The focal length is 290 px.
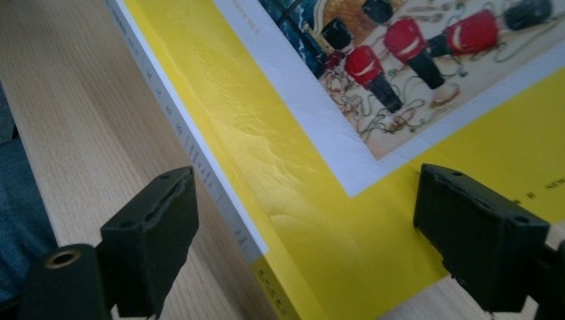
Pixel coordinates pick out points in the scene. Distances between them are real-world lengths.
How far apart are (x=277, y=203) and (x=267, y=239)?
0.49 inches

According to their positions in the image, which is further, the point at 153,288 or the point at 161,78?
the point at 161,78

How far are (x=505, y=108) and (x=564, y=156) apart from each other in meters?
0.02

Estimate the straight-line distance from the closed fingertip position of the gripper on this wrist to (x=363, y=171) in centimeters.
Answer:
2.3

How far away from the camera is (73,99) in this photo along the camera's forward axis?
171mm

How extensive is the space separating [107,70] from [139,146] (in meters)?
0.07

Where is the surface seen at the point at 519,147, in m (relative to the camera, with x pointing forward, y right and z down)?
(0.095, 0.079, -0.004)

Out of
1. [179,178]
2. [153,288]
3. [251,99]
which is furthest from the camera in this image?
[251,99]

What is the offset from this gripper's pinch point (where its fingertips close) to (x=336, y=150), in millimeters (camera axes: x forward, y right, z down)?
(5, 13, -10)

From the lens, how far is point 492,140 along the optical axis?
0.10 m

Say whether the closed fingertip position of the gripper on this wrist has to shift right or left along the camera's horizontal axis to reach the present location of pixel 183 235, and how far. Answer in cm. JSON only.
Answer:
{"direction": "left", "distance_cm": 3.6}

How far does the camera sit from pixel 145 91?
18.1cm

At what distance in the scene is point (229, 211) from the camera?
0.09 metres

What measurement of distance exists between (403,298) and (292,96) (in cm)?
8.5

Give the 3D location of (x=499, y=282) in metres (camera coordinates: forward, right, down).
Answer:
(0.061, 0.046, 0.026)

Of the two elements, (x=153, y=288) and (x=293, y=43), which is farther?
(x=293, y=43)

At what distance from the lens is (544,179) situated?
0.09 m

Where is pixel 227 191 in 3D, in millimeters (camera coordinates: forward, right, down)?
(92, -17, 10)

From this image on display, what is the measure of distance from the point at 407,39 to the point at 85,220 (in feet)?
0.52

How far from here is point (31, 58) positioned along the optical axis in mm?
187

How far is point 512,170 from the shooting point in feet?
0.30

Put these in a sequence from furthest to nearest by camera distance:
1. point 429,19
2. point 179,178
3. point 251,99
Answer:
1. point 251,99
2. point 429,19
3. point 179,178

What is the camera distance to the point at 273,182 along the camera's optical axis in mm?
98

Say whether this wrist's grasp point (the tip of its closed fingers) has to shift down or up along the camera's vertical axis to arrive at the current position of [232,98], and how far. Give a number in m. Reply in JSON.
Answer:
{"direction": "up", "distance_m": 0.033}

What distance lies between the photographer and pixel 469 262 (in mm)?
68

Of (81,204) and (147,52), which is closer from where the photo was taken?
(147,52)

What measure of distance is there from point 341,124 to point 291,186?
0.04 meters
